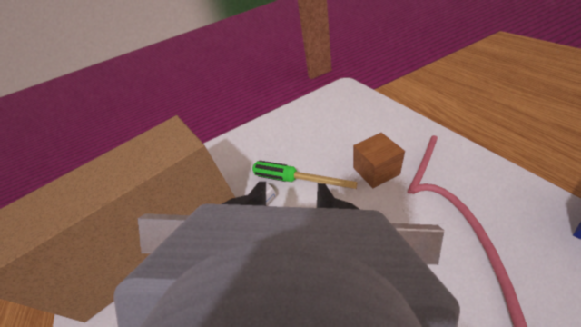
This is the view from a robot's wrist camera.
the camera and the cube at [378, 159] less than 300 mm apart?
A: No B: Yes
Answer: B
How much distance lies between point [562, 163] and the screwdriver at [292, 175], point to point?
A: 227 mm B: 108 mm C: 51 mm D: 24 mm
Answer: A
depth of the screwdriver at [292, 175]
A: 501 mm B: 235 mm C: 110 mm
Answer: B
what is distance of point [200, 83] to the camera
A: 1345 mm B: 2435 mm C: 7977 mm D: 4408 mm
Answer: B
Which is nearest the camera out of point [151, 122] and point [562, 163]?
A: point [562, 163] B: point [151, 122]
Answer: A
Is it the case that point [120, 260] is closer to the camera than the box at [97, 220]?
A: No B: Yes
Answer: A
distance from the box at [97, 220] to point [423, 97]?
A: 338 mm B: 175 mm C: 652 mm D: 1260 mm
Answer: A
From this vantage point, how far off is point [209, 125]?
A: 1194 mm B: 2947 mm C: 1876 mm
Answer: C
